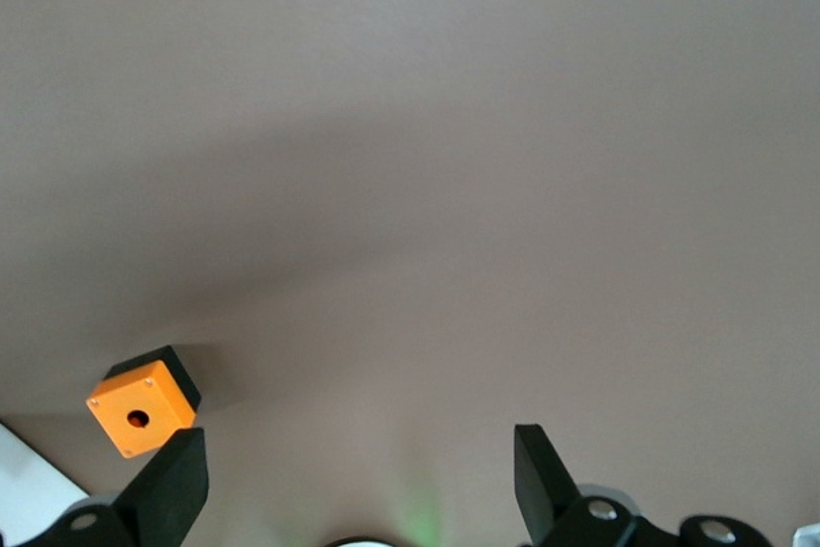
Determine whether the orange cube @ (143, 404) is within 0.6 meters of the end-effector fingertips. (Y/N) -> Y
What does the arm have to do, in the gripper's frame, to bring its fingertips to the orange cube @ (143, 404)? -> left by 0.235 meters, down by 0.140 meters, forward by 0.340 meters
